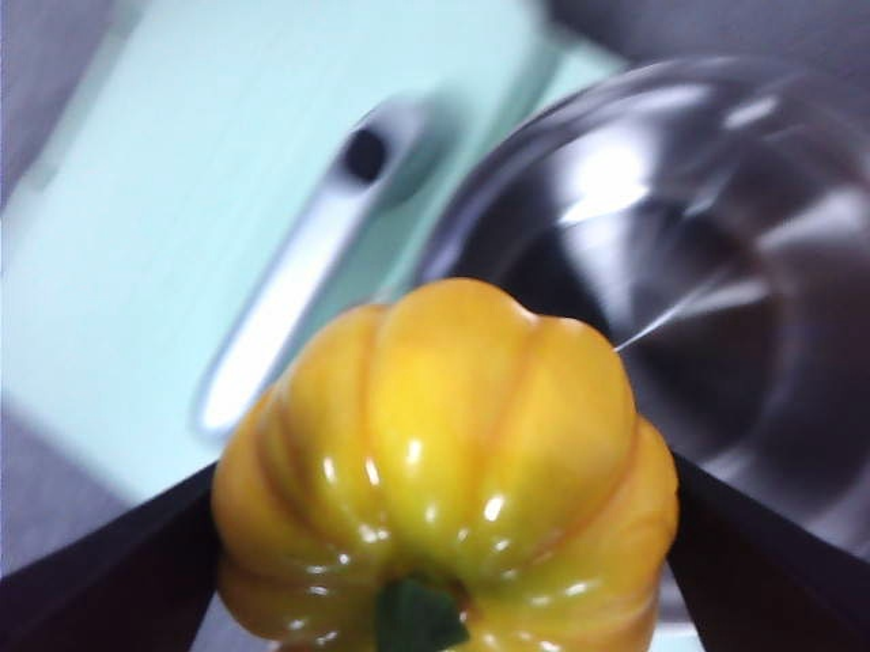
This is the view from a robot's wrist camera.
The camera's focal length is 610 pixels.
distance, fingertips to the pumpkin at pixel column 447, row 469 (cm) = 4
